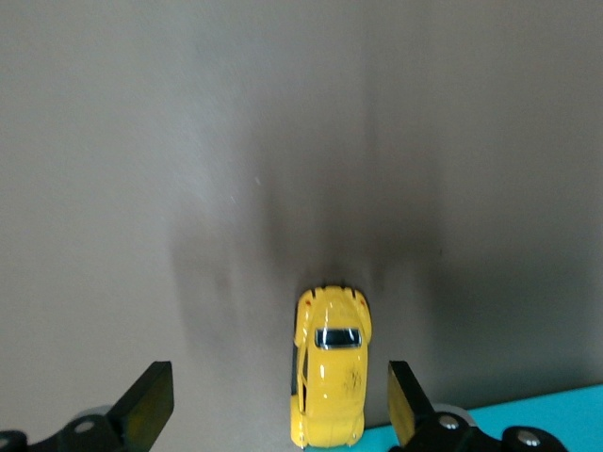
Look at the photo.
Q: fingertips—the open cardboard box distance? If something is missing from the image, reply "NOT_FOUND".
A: NOT_FOUND
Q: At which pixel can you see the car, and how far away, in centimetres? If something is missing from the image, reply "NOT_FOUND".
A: (330, 377), 21.0 centimetres
